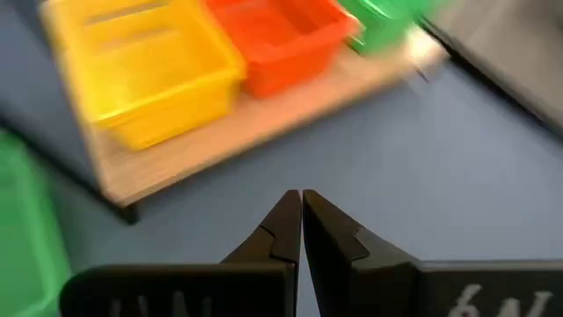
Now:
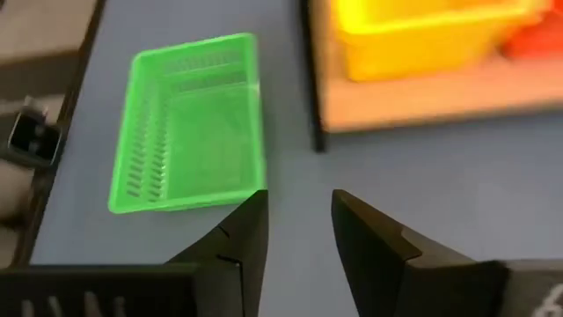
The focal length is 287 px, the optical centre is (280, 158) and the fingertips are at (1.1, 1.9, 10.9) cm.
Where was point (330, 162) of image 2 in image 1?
[145, 230]
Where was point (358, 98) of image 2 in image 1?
[144, 163]
